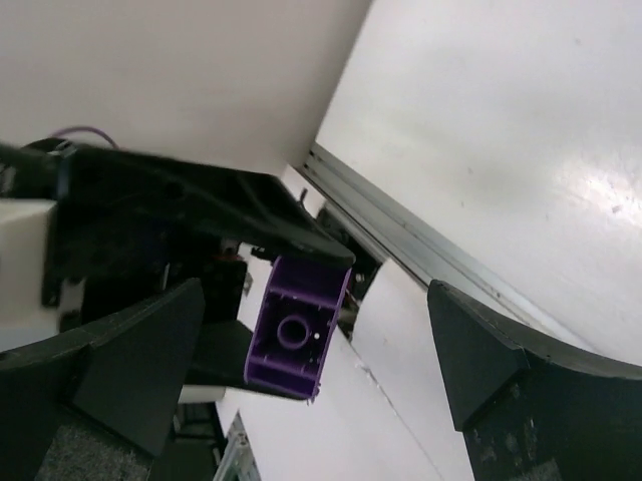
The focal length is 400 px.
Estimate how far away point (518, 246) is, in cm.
40.0
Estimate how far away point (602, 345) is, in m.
0.324
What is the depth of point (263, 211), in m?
0.186
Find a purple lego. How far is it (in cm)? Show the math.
Pixel: (306, 290)
Edge pixels: (278, 388), (312, 262)
Size in the image = sqrt((312 - 278)^2 + (388 - 262)^2) = 131 px
True size ≈ 5.7 cm
Distance = focal length * true size / size in the image = 400 * 5.7 / 131 = 17.4 cm
